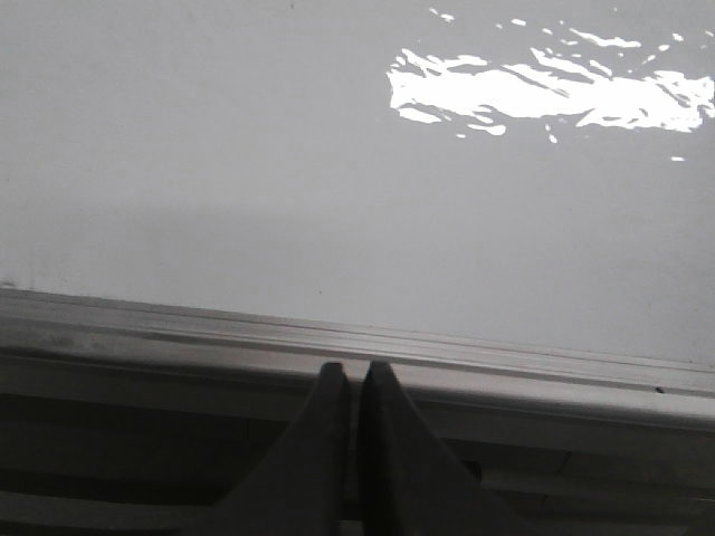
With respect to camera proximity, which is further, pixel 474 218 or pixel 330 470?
pixel 474 218

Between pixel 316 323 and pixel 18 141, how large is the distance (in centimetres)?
11.7

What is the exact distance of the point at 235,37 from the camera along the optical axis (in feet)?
0.64

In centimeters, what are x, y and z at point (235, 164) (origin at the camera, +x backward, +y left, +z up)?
(-18.9, 4.2, 2.8)

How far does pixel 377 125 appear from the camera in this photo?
7.61 inches

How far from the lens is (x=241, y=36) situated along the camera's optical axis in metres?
0.20

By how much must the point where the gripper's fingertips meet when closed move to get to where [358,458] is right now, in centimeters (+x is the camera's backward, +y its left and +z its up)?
(0.0, 0.0, -1.2)

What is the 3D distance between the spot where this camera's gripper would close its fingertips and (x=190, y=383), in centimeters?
7.5

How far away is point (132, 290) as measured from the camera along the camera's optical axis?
0.18 meters

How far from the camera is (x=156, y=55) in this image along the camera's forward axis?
19.3cm

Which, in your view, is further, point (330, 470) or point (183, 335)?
point (183, 335)

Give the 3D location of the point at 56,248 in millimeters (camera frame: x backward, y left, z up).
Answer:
(-182, 99, -1)

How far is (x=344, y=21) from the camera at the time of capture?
198 millimetres

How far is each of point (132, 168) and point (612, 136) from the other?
0.547ft

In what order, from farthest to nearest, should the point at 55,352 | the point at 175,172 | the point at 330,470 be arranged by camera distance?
the point at 175,172 > the point at 55,352 > the point at 330,470

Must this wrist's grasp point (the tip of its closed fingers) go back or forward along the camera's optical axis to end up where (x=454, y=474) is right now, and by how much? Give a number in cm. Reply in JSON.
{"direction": "back", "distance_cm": 4.2}

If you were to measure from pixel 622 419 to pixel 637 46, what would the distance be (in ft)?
0.43

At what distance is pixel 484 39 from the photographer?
199 mm

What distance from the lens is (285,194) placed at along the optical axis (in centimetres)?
18.9

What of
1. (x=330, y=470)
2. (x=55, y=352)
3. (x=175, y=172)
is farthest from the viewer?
(x=175, y=172)

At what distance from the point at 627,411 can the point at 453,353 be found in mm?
59

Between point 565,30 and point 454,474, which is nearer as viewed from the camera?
point 454,474

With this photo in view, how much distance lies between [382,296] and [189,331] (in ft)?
0.21

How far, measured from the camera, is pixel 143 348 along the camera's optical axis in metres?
0.17

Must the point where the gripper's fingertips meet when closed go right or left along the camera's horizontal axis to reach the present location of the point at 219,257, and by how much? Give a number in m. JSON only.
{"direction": "left", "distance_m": 0.046}

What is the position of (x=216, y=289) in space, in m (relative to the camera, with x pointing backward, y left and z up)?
(-0.183, 0.047, -0.015)

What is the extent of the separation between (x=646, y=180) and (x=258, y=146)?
13.5 cm
